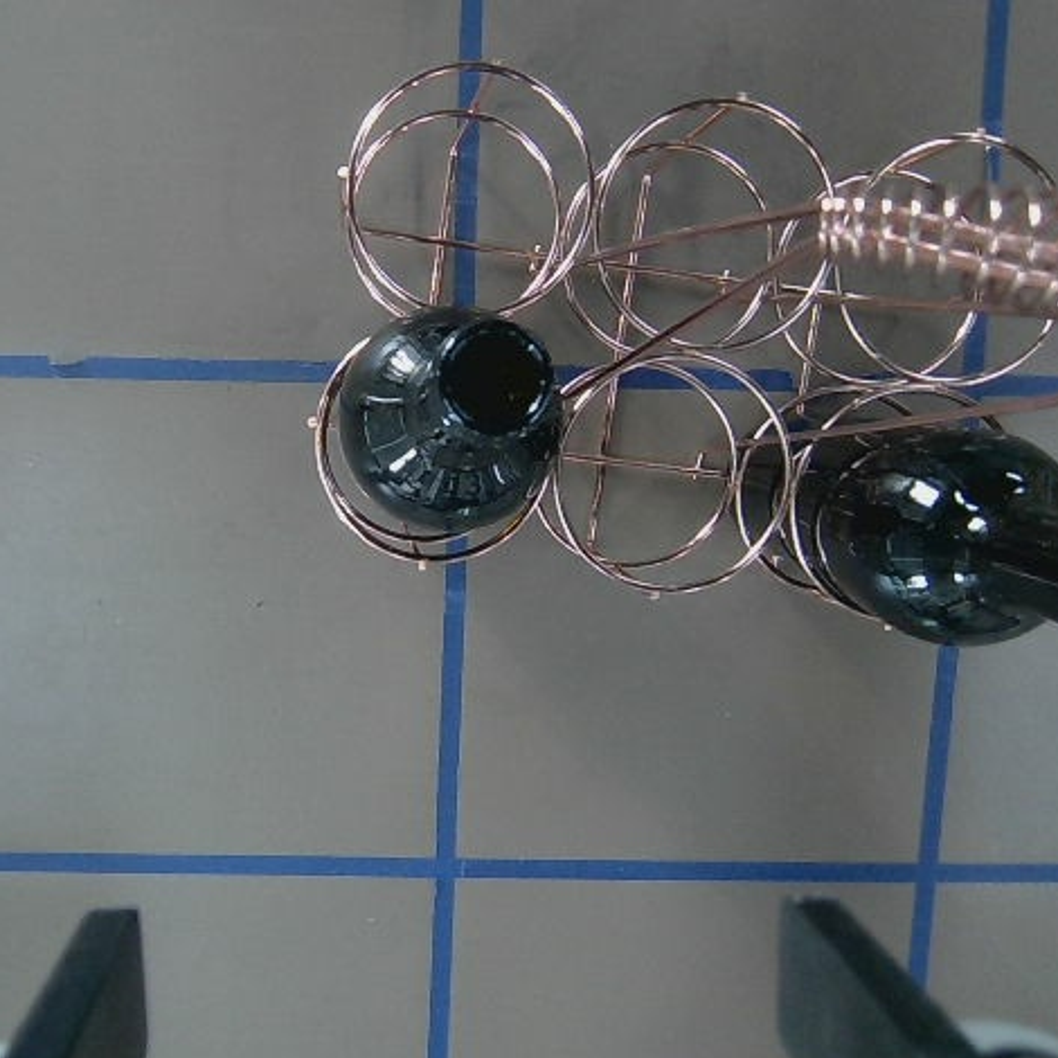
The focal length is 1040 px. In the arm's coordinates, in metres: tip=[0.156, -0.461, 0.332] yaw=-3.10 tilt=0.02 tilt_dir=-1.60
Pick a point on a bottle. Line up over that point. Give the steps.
Bottle: pixel (449, 410)
Going straight down, the gripper lands at: (403, 615)
Gap right in the image ≈ 0.006 m
Gap up in the image ≈ 0.083 m
Image right, in the arm's axes = (cos(yaw), sin(yaw)) = (cos(-3.10), sin(-3.10)) = (-0.999, -0.042)
Image up, in the arm's axes = (-sin(yaw), cos(yaw)) = (0.042, -0.999)
Move = gap right × image right + gap up × image up = 0.006 × (-0.999, -0.042) + 0.083 × (0.042, -0.999) = (-0.003, -0.083) m
Goal = tip + move = (0.156, -0.461) + (-0.003, -0.083) = (0.153, -0.544) m
Length of the move = √((-0.003)² + (-0.083)²) = 0.083 m
Lined up before the move (within 0.02 m)? 0.083 ≥ 0.02, so no
